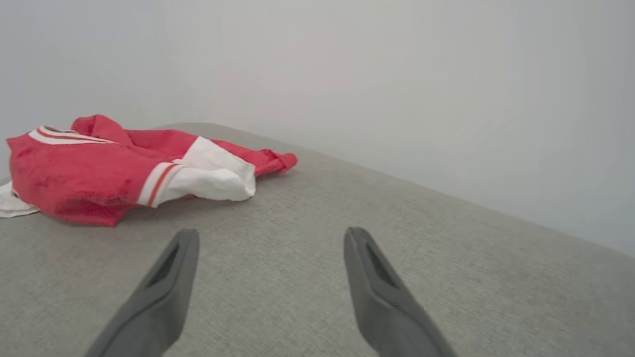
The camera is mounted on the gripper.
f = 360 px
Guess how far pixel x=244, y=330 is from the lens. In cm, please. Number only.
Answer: 21.3
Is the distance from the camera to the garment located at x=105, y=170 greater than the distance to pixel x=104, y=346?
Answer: yes
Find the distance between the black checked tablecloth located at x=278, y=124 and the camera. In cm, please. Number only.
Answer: no black checked tablecloth in this image
